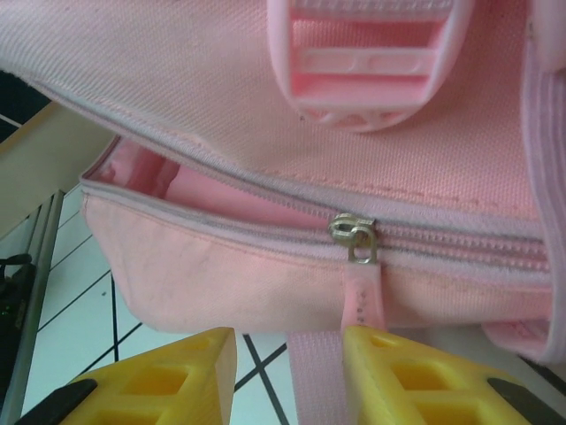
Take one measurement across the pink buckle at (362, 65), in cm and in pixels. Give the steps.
Real size ≈ 3.5 cm
Opposite edges: (272, 65), (452, 65)
Size in the image = 452 − 272 = 180 px
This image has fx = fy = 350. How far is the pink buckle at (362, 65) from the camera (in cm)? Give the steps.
Depth = focal length × real size ÷ size in the image = 350 × 3.5 ÷ 180 = 6.8 cm
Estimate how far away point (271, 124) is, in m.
0.089
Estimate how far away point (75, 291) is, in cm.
35.7
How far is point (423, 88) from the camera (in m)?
0.070
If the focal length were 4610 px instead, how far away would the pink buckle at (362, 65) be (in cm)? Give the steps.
Depth = focal length × real size ÷ size in the image = 4610 × 3.5 ÷ 180 = 89.6 cm
